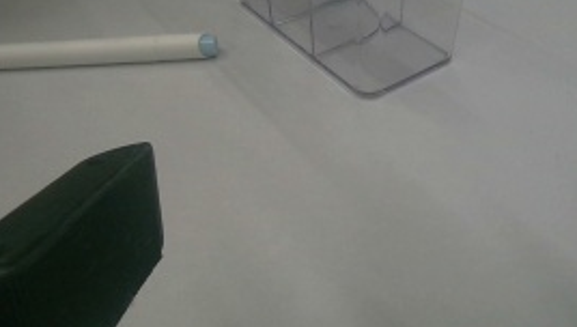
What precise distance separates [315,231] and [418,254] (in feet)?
0.117

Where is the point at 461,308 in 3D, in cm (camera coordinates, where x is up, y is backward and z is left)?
(-4.4, -14.0, -5.2)

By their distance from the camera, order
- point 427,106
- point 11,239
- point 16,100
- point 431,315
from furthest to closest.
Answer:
point 16,100 > point 427,106 > point 431,315 > point 11,239

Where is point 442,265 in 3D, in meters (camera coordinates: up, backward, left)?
(-0.033, -0.151, -0.050)

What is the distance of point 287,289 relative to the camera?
0.491ft

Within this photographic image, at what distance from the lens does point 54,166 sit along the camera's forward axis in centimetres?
19.5

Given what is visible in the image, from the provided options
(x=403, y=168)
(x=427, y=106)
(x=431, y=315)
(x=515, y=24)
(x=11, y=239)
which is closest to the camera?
(x=11, y=239)

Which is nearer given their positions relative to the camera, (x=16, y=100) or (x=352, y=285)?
(x=352, y=285)

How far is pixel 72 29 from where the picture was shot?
274 mm

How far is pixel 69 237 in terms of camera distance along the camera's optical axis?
0.209 ft

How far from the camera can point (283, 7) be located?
0.236 m

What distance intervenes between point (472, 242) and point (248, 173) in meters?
0.086

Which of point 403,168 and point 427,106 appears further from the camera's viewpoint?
point 427,106

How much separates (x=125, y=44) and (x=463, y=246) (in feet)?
0.606

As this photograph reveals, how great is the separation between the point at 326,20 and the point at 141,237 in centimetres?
15.2

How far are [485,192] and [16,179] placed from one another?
17.9cm

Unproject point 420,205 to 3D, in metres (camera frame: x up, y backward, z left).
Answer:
(-0.015, -0.168, -0.048)

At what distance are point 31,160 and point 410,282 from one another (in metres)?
0.156

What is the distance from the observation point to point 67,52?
239 millimetres

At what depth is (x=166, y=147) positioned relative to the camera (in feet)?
0.652

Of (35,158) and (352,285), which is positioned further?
(35,158)

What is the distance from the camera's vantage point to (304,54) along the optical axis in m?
0.239

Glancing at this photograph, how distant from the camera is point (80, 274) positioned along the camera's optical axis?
2.62 inches
